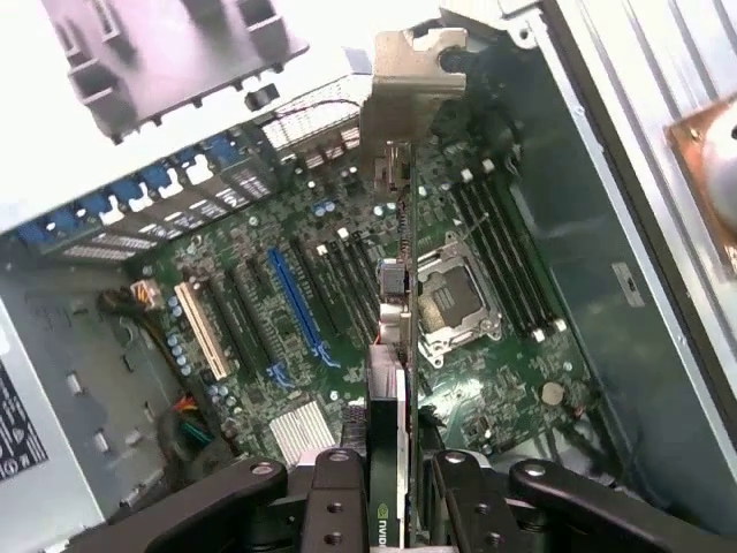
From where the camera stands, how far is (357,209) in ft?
1.278

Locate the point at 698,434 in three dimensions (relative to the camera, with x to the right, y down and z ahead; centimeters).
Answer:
(19.7, 9.1, 26.7)

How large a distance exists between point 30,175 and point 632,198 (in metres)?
0.478

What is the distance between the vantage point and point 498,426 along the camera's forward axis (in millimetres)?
393

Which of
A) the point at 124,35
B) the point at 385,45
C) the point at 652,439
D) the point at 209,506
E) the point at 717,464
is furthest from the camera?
the point at 124,35

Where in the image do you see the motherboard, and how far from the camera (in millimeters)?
[346, 300], 389 millimeters

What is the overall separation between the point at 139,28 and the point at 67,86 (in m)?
0.084

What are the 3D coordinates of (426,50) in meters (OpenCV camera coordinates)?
(0.015, -0.058, 0.113)

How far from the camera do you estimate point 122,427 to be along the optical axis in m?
0.293

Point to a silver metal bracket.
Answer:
(405, 81)

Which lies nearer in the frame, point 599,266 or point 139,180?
point 139,180

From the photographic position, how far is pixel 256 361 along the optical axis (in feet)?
1.273

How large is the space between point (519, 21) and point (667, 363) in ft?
0.698

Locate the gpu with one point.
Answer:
(394,334)

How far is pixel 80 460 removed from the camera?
0.805 ft

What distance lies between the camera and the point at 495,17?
0.806ft

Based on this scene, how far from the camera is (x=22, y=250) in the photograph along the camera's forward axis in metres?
0.273

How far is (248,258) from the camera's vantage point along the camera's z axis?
38.9 cm

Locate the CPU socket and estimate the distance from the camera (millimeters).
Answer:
(451, 302), 390 millimeters

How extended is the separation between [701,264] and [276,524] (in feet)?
0.825

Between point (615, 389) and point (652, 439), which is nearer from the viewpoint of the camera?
point (652, 439)
